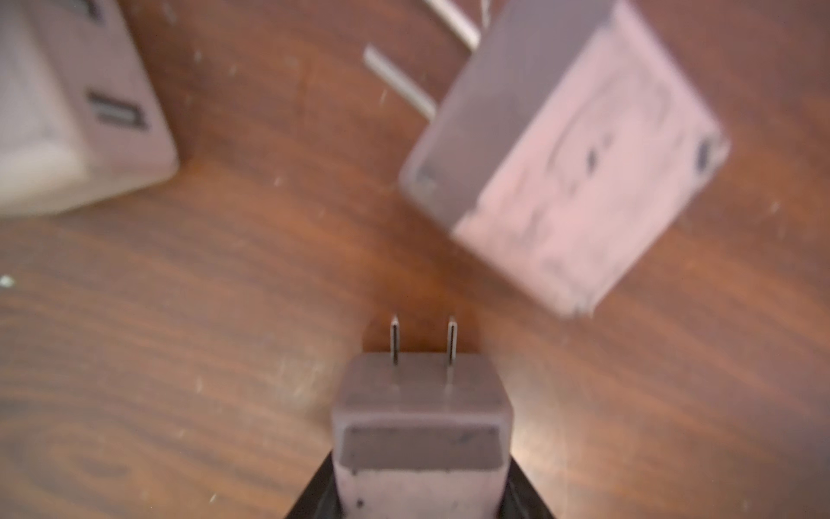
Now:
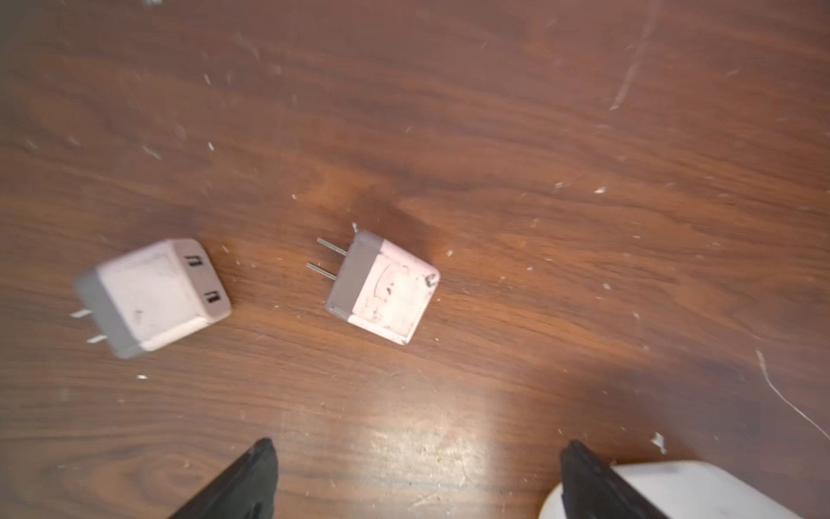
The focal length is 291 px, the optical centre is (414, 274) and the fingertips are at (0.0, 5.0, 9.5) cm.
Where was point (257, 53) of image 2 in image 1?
out of view
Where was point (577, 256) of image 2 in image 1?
out of view
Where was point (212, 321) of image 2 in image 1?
[109, 173]
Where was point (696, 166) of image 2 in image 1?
out of view
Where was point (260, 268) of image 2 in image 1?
[249, 79]
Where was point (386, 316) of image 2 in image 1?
[559, 236]
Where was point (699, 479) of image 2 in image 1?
out of view
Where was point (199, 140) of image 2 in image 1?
out of view
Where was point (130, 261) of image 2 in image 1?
out of view
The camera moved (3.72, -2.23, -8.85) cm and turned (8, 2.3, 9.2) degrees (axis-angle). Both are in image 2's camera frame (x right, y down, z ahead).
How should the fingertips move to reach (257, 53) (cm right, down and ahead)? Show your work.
Match in image 1: out of view, so can't triangulate
Estimated depth ≈ 14.7 cm
Right of the camera ≈ -8.0 cm
Down from the camera ≈ -10.5 cm
Offset = (right, down, depth) − fingertips = (-8.0, -10.5, 14.7) − (0.0, 5.0, 9.5) = (-8.0, -15.5, 5.2) cm
Between the fingers? no
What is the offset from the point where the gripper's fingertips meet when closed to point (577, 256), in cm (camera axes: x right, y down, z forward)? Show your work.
Match in image 1: out of view, so can't triangulate
Estimated depth ≈ 17.4 cm
Right of the camera = (x − centre x) × depth / focal length = (577 − 414) × 17.4 / 291 = 9.7 cm
Down from the camera = (y − centre y) × depth / focal length = (256 − 274) × 17.4 / 291 = -1.1 cm
Offset = (right, down, depth) − fingertips = (9.7, -1.1, 17.4) − (0.0, 5.0, 9.5) = (9.7, -6.1, 7.9) cm
Between the fingers? no
